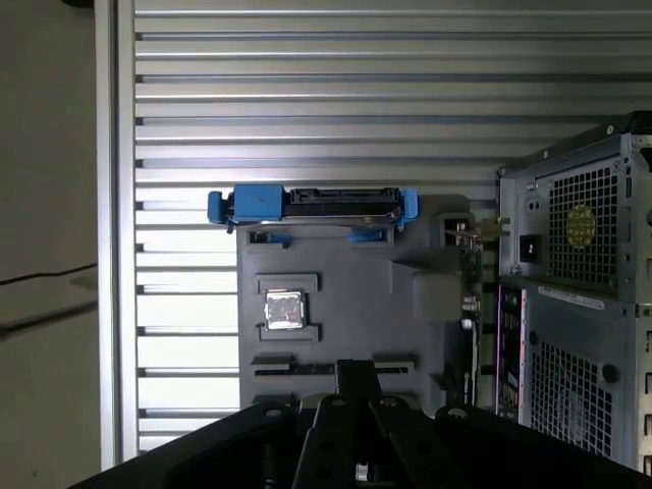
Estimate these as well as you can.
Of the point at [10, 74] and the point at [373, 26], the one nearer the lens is the point at [373, 26].
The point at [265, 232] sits 33.8 cm from the camera.
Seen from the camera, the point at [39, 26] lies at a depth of 117.1 cm.
